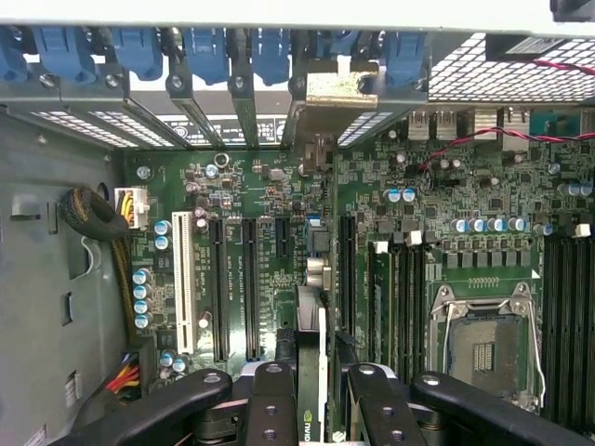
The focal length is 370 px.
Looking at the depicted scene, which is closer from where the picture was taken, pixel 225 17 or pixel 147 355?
pixel 225 17

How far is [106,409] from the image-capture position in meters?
0.177

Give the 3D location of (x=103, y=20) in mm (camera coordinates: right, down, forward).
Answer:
(-42, -45, 79)

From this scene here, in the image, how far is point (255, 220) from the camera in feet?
0.757

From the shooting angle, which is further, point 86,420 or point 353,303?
point 353,303

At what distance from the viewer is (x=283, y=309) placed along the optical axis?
0.237 meters

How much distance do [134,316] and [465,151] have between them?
236 mm

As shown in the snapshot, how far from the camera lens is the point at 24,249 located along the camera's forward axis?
141 millimetres

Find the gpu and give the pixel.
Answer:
(316,280)

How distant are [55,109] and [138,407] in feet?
0.343

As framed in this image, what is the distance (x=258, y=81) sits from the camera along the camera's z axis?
12.0 centimetres

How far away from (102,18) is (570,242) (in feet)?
0.931

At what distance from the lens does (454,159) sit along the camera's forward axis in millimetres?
229

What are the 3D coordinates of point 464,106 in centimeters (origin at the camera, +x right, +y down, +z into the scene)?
(9.5, -6.9, 20.7)

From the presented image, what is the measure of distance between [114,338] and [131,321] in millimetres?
14

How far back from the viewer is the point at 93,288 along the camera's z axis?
0.194 m

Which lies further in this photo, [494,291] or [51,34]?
[494,291]

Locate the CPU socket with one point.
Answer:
(488, 348)

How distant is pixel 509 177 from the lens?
245mm
